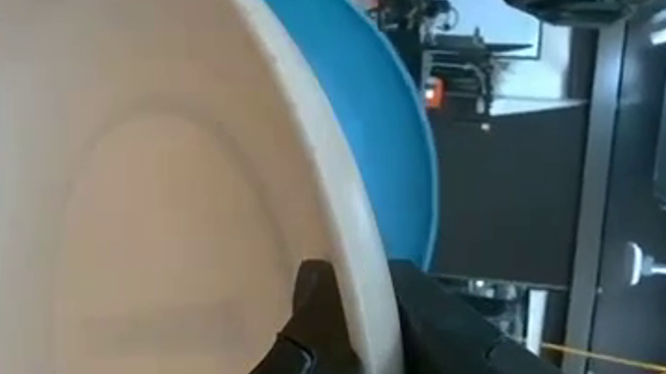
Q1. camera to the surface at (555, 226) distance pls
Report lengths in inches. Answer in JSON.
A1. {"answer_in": 158.2}

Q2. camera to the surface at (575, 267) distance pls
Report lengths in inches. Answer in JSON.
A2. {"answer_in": 158.8}

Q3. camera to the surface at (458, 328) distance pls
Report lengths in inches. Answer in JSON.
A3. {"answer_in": 3.0}

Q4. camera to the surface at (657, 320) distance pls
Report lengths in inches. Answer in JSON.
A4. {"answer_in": 157.2}

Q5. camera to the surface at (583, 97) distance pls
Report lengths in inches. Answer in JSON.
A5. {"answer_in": 155.2}

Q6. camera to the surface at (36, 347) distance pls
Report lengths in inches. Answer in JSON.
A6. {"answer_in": 7.3}

